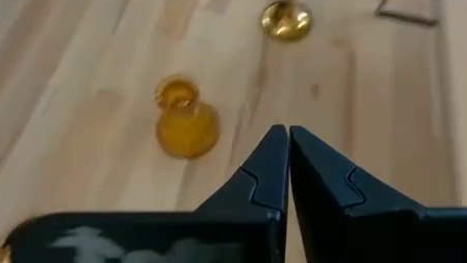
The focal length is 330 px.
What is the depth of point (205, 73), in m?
0.401
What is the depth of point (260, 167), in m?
0.075
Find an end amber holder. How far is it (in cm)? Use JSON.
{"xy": [188, 122], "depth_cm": 32.4}
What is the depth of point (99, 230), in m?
0.033
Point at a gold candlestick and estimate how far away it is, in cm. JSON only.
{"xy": [286, 20], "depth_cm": 43.7}
